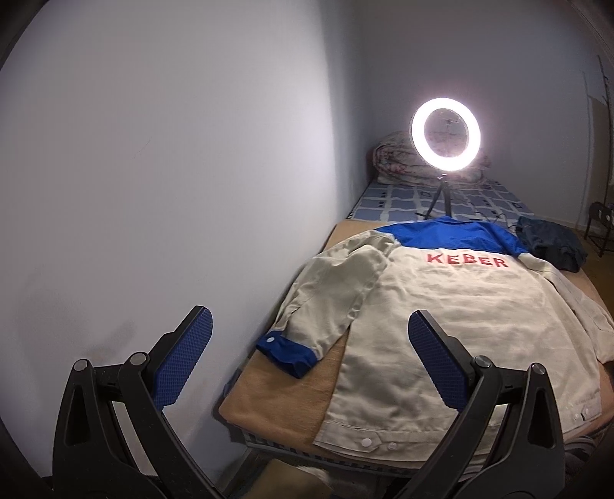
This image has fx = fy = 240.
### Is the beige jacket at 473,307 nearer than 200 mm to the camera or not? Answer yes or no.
no

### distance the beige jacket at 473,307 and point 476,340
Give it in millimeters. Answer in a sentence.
Measured in 3D, the distance from the beige jacket at 473,307 to point 476,340 is 98 mm.

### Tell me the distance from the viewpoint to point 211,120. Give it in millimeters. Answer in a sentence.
The estimated depth of point 211,120 from the camera is 292 mm.

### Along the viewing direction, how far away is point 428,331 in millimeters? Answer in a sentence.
Point 428,331 lies at roughly 89 mm from the camera.

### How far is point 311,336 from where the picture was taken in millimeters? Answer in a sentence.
Relative to the camera, point 311,336 sits at a depth of 423 mm.

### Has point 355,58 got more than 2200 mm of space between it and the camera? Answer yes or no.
no

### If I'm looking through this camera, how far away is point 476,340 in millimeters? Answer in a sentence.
The distance from the camera to point 476,340 is 348 mm.

